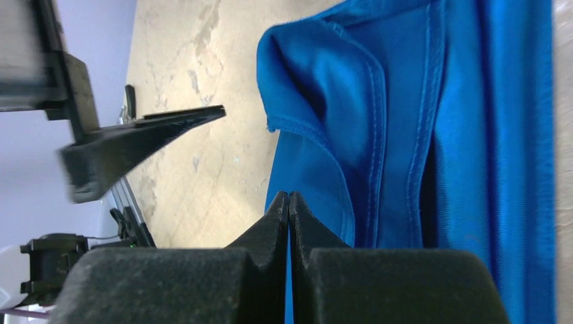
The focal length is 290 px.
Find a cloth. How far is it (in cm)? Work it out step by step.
Location: (407, 88)
Opposite edges: (273, 163), (553, 160)
Size in the image = √((553 − 273)² + (163 − 160)²) = 280 px
Physical size ≈ 14.2 cm
Depth = focal length × physical size ÷ size in the image = 290 × 14.2 ÷ 280 = 14.7 cm
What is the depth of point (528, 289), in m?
0.112
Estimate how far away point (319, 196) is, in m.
0.171
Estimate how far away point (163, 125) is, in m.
0.163
